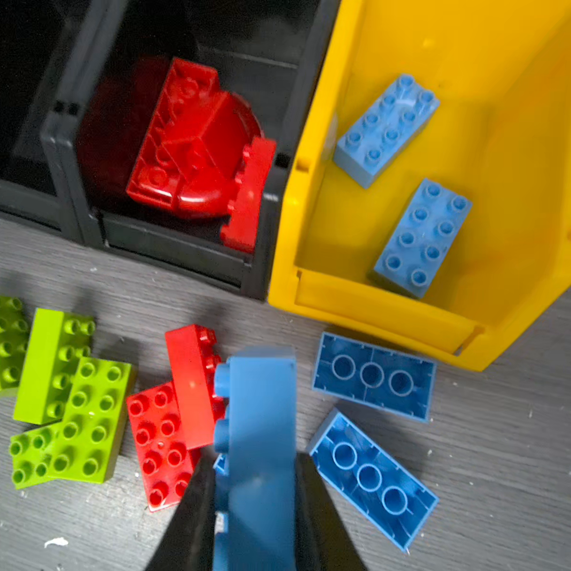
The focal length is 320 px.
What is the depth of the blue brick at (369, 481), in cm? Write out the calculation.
Actual size ≈ 3.2 cm
Edge pixels: (351, 502), (391, 456)
Apparent size = √((391 - 351)² + (502 - 456)²) = 61 px
Distance from the camera = focal length × actual size / apparent size = 320 × 3.2 / 61 = 16.8 cm
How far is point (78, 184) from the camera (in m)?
0.17
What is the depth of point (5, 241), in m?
0.25
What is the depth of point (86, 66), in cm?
16.4
